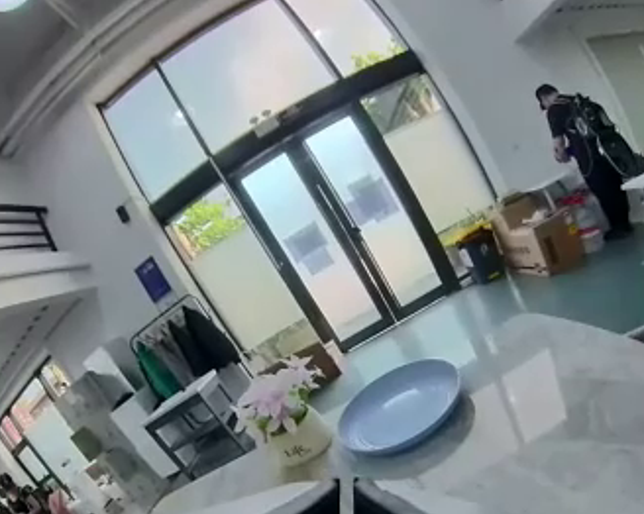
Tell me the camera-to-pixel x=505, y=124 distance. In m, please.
2.90
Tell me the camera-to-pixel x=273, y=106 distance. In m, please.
3.31
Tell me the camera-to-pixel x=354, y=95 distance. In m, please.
3.27
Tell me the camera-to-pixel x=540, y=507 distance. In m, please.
0.18
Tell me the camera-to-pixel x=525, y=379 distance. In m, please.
0.37
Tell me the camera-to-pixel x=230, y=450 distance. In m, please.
2.16
